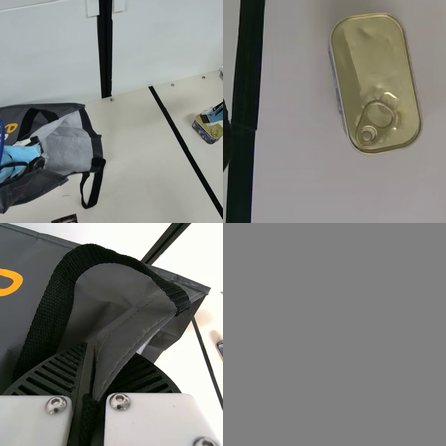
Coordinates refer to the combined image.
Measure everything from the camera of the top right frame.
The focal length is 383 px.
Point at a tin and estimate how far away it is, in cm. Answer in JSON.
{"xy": [375, 82], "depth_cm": 27.5}
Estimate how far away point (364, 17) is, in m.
0.28
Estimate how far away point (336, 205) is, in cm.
30.8
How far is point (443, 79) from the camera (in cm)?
33.8
